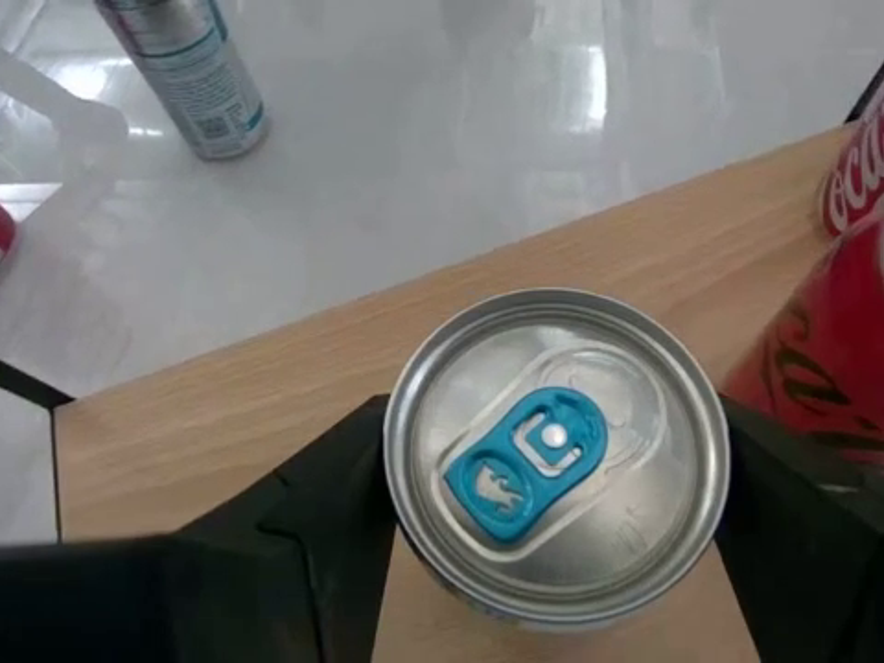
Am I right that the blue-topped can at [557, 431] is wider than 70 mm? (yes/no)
no
